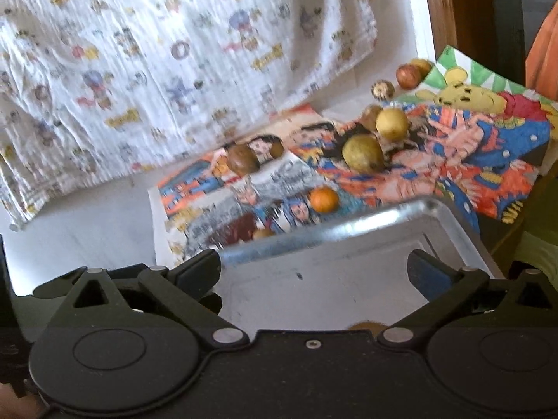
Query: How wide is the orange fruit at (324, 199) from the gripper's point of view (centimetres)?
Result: 3.6 cm
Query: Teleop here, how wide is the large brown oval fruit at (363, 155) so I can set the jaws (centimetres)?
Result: 5.6 cm
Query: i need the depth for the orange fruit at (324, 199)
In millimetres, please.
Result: 361 mm
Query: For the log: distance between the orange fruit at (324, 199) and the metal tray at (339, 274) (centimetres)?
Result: 10.6 cm
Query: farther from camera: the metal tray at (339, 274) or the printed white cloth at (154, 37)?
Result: the printed white cloth
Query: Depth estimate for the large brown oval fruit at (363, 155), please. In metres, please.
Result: 0.388 m
